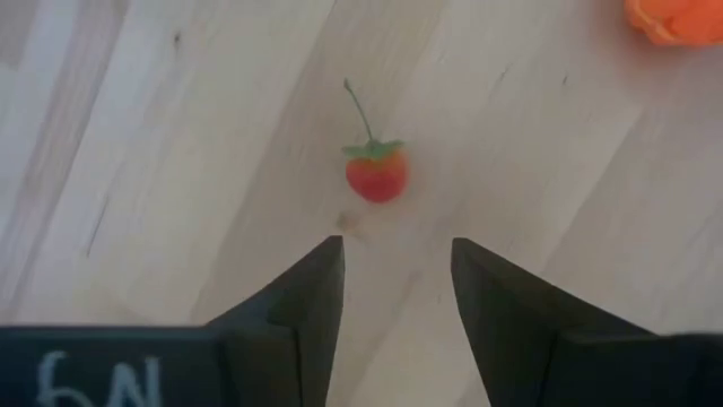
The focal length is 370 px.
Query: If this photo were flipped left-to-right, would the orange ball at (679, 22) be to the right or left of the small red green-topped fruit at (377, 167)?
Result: left
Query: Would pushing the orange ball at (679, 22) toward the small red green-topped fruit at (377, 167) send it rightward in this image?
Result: no
